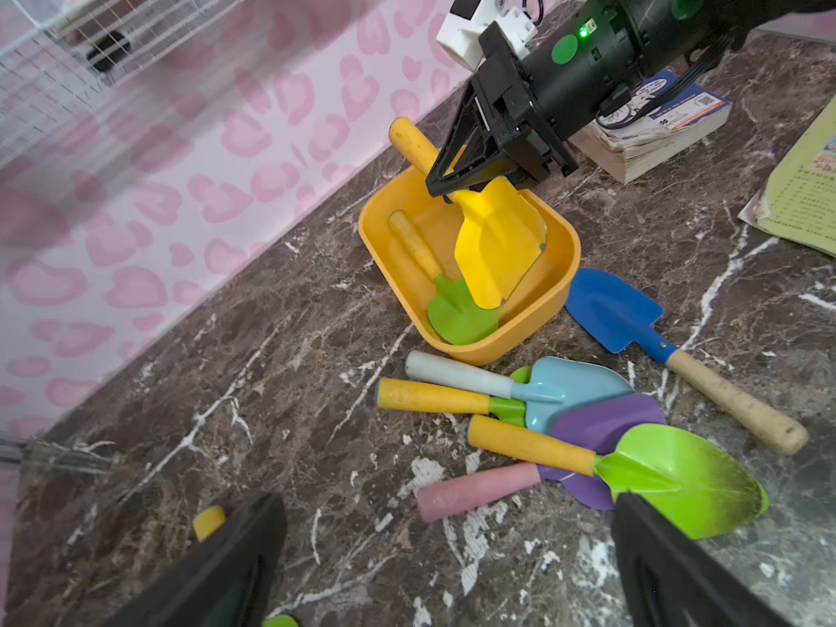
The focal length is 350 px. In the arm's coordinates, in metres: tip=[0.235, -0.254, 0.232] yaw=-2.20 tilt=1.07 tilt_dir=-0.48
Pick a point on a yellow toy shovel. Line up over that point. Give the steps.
Yellow toy shovel: at (504, 229)
Where the gripper would land: (520, 542)
Error right in the picture ≈ 0.021 m (measured in the arm's xy plane; from this camera angle, the point appears left of the landing spot)
Error up in the picture ≈ 0.194 m
Picture right, in the arm's axes = (cos(yaw), sin(yaw)) = (cos(-2.20), sin(-2.20)) = (-0.589, -0.808)
Picture up, in the arm's axes = (-sin(yaw), cos(yaw)) = (0.808, -0.589)
Move = error right · picture right + error up · picture up = 0.021 · (-0.589, -0.808) + 0.194 · (0.808, -0.589) = (0.144, -0.131) m
New position = tip + move = (0.235, -0.254) + (0.144, -0.131) = (0.379, -0.385) m
Distance to move = √(0.144² + (-0.131)²) = 0.195 m
Lined up to begin with (within 0.02 m)? 0.195 ≥ 0.02, so no
